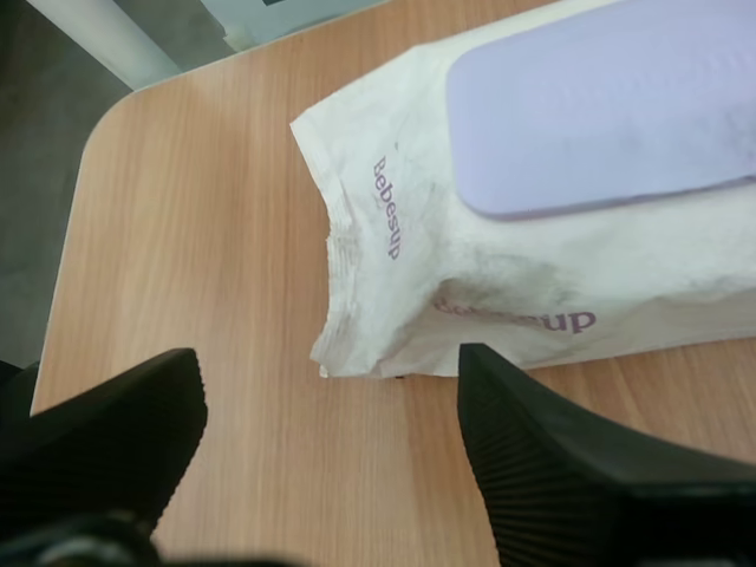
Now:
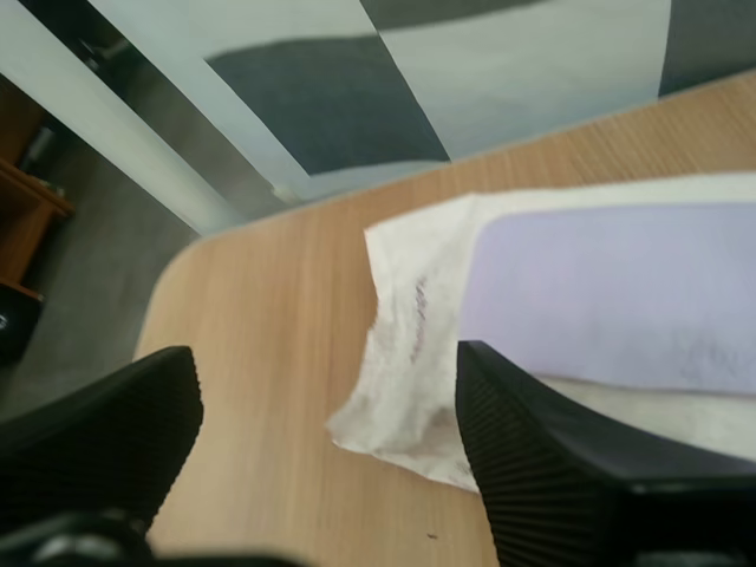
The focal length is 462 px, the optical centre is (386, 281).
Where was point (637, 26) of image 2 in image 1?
out of view
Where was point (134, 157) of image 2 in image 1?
out of view
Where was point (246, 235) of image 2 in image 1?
[184, 83]
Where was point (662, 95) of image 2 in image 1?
out of view
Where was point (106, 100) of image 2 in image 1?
out of view
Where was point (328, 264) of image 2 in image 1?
[282, 109]
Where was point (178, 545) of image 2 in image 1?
hidden
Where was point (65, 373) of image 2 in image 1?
[6, 278]
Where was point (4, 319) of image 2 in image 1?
out of view
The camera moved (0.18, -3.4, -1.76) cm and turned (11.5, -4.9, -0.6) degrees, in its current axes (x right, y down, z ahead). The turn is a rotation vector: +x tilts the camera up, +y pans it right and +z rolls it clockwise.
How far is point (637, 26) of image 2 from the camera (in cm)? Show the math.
Match in image 1: out of view, so can't triangulate
Estimated depth ≈ 24.0 cm
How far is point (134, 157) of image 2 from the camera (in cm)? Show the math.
Match in image 1: out of view, so can't triangulate
Estimated depth ≈ 32.7 cm
